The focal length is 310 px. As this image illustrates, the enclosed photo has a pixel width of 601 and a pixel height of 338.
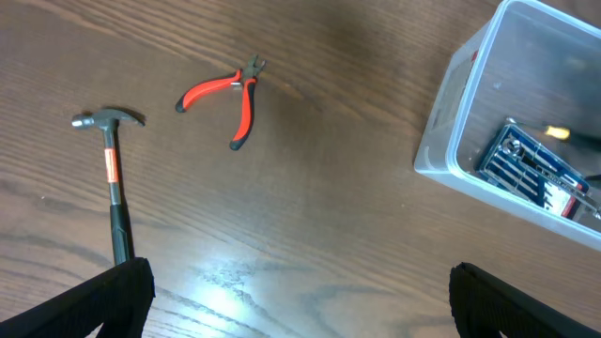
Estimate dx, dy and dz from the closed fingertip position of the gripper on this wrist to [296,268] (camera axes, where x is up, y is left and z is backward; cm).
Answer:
(-7.6, 0.6, -24.3)

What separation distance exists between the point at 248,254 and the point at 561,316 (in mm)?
301

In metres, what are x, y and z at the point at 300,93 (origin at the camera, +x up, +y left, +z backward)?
(0.088, 0.001, -0.354)

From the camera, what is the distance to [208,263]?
0.330 m

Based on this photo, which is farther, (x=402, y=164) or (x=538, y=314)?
(x=402, y=164)

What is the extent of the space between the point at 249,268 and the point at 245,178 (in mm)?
99

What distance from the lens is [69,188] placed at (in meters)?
0.322

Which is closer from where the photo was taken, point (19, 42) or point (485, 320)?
point (485, 320)

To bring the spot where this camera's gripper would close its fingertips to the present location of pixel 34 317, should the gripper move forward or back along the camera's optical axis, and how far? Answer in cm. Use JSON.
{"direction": "back", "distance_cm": 3.6}

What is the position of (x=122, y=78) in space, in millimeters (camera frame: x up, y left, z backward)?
(102, 200, -337)

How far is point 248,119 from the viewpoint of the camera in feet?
1.116

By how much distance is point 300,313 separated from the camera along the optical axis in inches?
13.18

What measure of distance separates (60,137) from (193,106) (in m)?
0.145

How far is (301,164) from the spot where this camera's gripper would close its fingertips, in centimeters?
25.6

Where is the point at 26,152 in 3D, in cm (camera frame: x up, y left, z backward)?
(1.8, 29.3, -32.1)

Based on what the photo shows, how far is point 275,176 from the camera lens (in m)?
0.344

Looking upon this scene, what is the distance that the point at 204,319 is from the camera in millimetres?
325

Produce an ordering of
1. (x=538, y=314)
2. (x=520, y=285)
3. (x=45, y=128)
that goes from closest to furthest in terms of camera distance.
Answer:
(x=538, y=314), (x=45, y=128), (x=520, y=285)

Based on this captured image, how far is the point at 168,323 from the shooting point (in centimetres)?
32.1

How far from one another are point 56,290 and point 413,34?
49.4 cm

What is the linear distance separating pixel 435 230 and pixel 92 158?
39.3 cm

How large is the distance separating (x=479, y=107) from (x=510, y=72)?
0.198 ft

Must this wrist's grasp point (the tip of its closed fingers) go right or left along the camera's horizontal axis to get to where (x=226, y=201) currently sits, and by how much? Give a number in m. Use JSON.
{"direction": "left", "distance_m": 0.082}

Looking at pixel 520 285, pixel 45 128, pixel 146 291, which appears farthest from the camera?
pixel 520 285

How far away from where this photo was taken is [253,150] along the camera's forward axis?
1.129ft

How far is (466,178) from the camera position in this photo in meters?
0.264

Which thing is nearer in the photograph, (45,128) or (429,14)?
(45,128)
